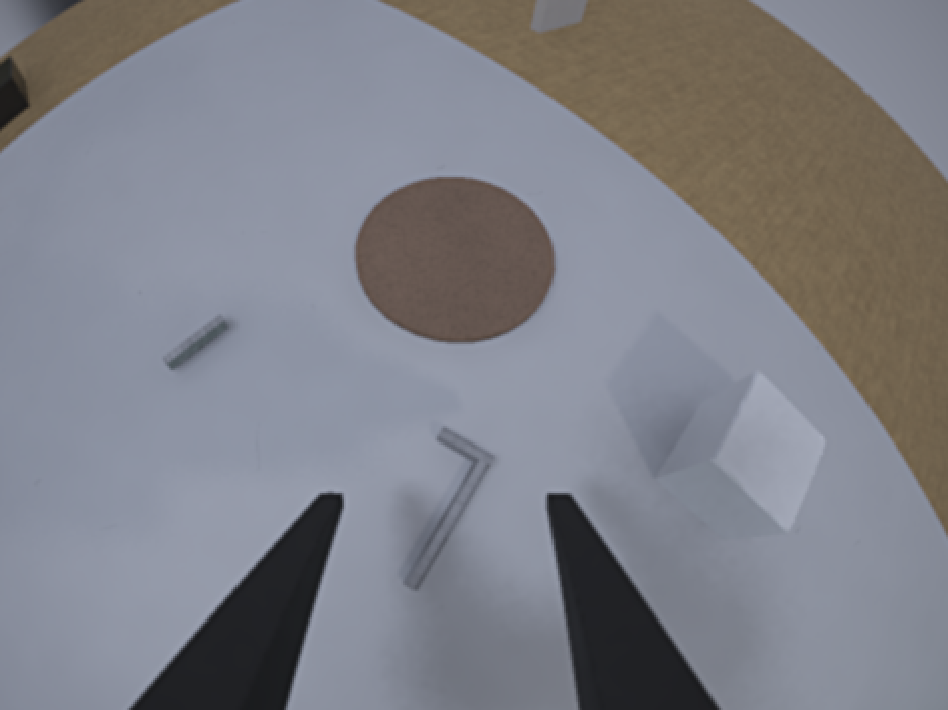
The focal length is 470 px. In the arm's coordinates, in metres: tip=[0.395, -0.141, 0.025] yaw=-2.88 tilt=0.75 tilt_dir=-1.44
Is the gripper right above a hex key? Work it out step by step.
Hex key: pixel (453, 507)
Spot straight below the gripper: (438, 510)
Gap right in the picture ~ 0.005 m
Gap up in the picture ~ 0.001 m
Picture right, in the arm's axes = (cos(yaw), sin(yaw)) = (cos(-2.88), sin(-2.88)) = (-0.966, -0.259)
Picture up, in the arm's axes = (-sin(yaw), cos(yaw)) = (0.259, -0.966)
Move = gap right * picture right + gap up * picture up = 0.005 * (-0.966, -0.259) + 0.001 * (0.259, -0.966) = (-0.005, -0.002) m
Target = tip + move = (0.395, -0.141) + (-0.005, -0.002) = (0.390, -0.143) m
Distance to move = sqrt((-0.005)**2 + (-0.002)**2) = 0.005 m
Lined up (within 0.02 m)? 0.005 < 0.02, so yes
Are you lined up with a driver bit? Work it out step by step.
Driver bit: pixel (196, 342)
Spot straight below the gripper: (438, 510)
Gap right in the picture ~ -0.116 m
Gap up in the picture ~ 0.070 m
Picture right, in the arm's axes = (cos(yaw), sin(yaw)) = (cos(-2.88), sin(-2.88)) = (-0.966, -0.259)
Picture up, in the arm's axes = (-sin(yaw), cos(yaw)) = (0.259, -0.966)
Move = gap right * picture right + gap up * picture up = -0.116 * (-0.966, -0.259) + 0.070 * (0.259, -0.966) = (0.130, -0.038) m
Target = tip + move = (0.395, -0.141) + (0.130, -0.038) = (0.525, -0.179) m
Distance to move = sqrt(0.130**2 + (-0.038)**2) = 0.135 m
Lined up (within 0.02 m)? 0.135 >= 0.02, so no
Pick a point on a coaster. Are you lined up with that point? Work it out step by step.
Coaster: pixel (455, 260)
Spot straight below the gripper: (438, 510)
Gap right in the picture ~ 0.007 m
Gap up in the picture ~ 0.118 m
Picture right, in the arm's axes = (cos(yaw), sin(yaw)) = (cos(-2.88), sin(-2.88)) = (-0.966, -0.259)
Picture up, in the arm's axes = (-sin(yaw), cos(yaw)) = (0.259, -0.966)
Move = gap right * picture right + gap up * picture up = 0.007 * (-0.966, -0.259) + 0.118 * (0.259, -0.966) = (0.024, -0.116) m
Target = tip + move = (0.395, -0.141) + (0.024, -0.116) = (0.419, -0.257) m
Distance to move = sqrt(0.024**2 + (-0.116)**2) = 0.118 m
Lined up (within 0.02 m)? 0.118 >= 0.02, so no
